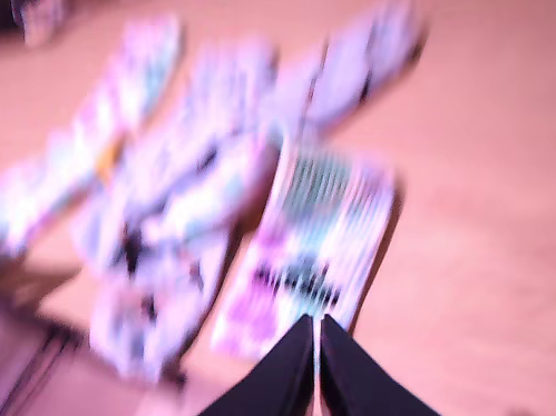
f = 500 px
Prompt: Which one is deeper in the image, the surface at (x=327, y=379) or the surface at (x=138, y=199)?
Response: The surface at (x=138, y=199).

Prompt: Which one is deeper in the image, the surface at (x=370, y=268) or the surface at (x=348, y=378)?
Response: The surface at (x=370, y=268).

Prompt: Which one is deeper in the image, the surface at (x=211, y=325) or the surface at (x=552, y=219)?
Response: The surface at (x=211, y=325).

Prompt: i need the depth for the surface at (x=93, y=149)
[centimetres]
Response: Around 45.3 centimeters.

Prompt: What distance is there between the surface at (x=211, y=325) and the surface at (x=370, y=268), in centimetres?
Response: Around 10.3 centimeters.

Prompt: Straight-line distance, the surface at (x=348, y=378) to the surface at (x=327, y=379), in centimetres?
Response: Around 1.3 centimeters.

